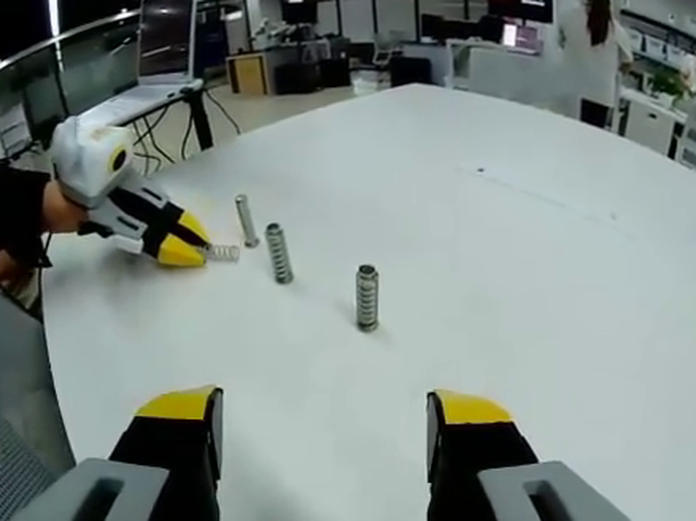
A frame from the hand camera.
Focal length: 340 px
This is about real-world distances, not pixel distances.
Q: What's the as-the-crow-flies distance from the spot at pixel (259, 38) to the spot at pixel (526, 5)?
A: Roughly 419.1 centimeters
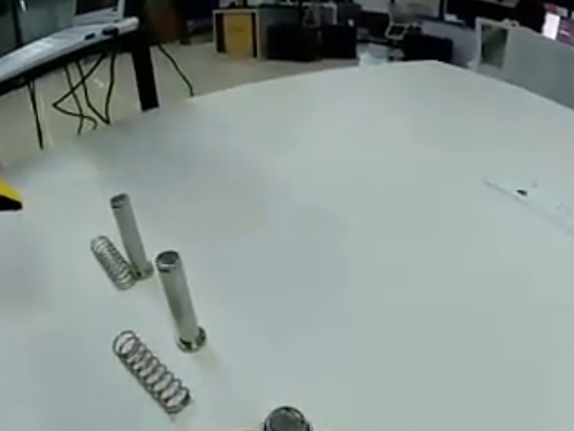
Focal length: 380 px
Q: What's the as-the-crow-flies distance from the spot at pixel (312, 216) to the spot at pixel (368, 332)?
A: Roughly 11.7 centimeters
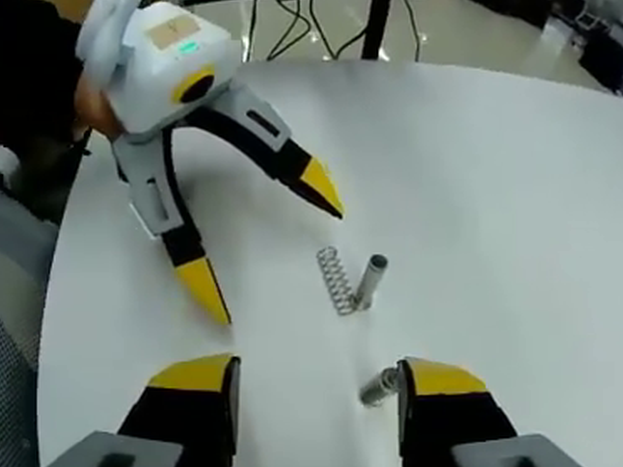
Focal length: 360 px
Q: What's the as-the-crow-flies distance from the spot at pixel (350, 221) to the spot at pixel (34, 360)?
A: Roughly 30.1 centimeters
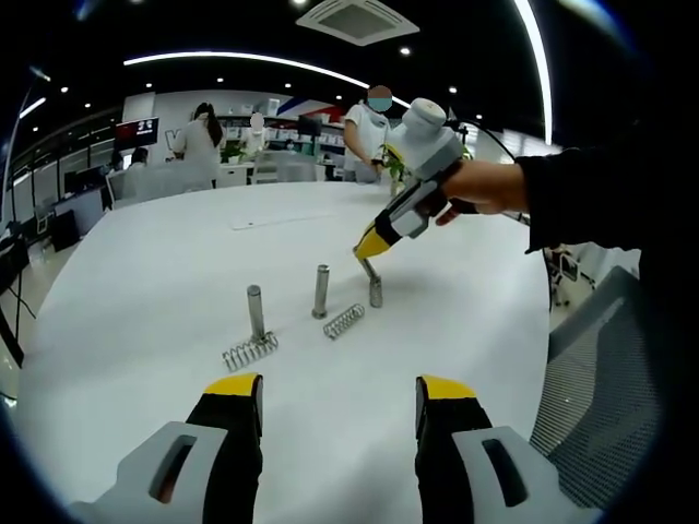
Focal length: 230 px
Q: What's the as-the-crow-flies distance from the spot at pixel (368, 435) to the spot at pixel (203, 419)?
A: Roughly 11.6 centimeters
